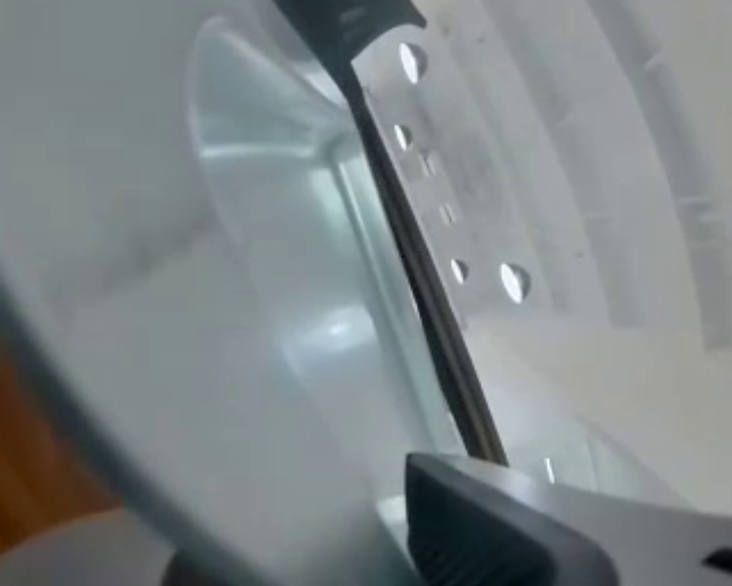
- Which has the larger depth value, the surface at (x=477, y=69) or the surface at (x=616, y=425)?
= surface at (x=477, y=69)
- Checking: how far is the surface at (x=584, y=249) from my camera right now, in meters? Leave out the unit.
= 4.16
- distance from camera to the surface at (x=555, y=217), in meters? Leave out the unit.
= 4.51
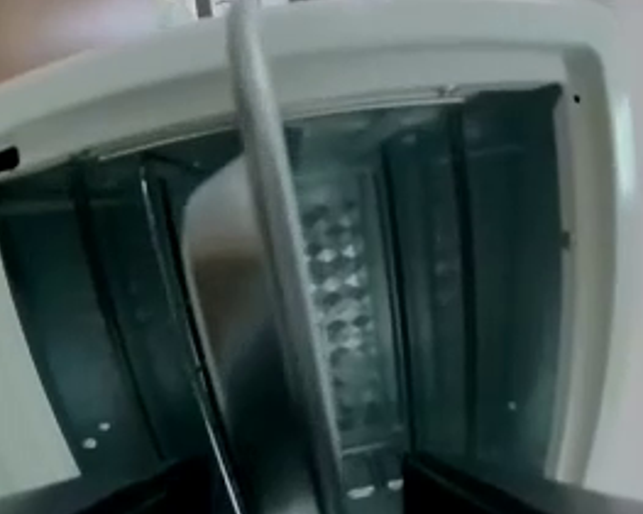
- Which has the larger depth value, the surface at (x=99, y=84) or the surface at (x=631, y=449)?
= surface at (x=631, y=449)
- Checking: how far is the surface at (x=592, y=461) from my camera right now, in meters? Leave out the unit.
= 0.13
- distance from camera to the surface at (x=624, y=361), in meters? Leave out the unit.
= 0.12
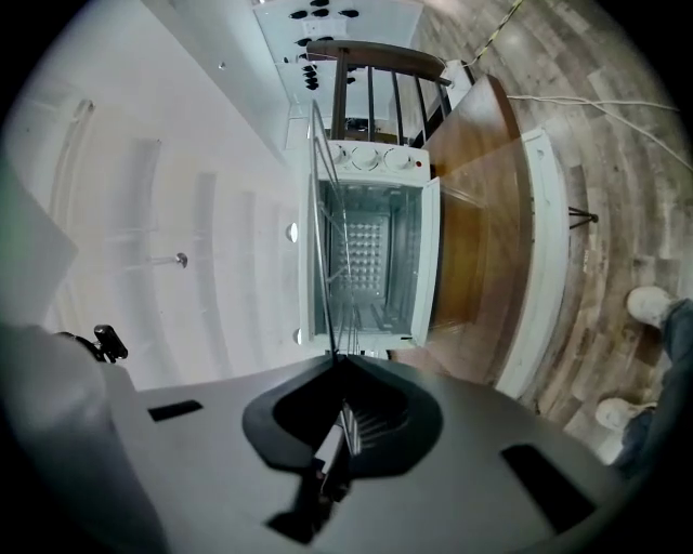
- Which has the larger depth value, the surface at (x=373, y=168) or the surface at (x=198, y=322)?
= surface at (x=198, y=322)
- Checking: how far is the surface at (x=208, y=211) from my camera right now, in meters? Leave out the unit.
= 2.65
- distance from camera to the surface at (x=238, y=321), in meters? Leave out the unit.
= 3.80
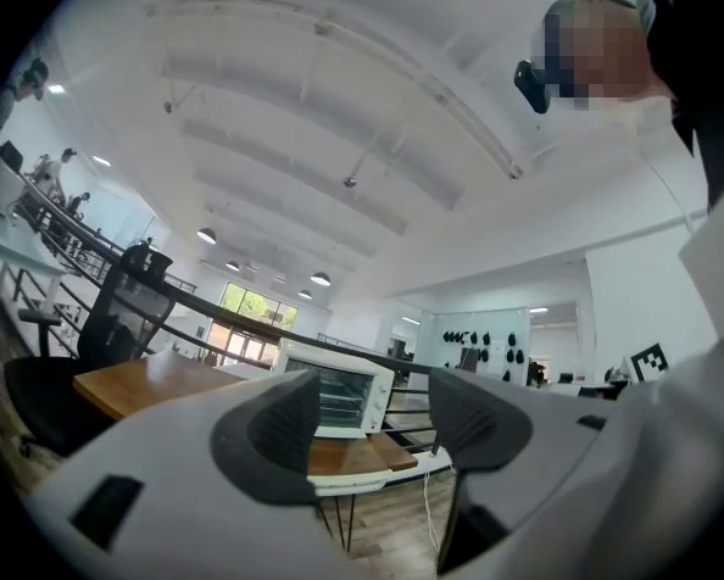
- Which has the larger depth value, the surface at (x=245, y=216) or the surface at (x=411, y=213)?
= surface at (x=245, y=216)
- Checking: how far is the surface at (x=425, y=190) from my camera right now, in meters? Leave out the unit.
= 2.60
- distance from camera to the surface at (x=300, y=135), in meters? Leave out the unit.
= 2.42
